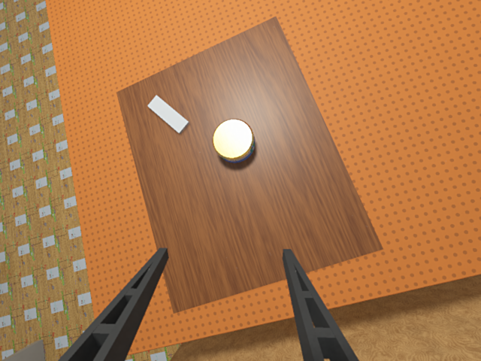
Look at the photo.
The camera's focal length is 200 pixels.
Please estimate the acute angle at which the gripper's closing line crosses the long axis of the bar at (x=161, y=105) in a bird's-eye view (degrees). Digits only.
41
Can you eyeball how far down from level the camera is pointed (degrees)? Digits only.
78
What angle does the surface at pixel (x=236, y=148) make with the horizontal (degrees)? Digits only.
0
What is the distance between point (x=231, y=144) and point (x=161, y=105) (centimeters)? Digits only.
20.9
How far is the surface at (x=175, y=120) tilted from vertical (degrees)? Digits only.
90
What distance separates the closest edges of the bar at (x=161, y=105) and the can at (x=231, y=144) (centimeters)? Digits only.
7.8
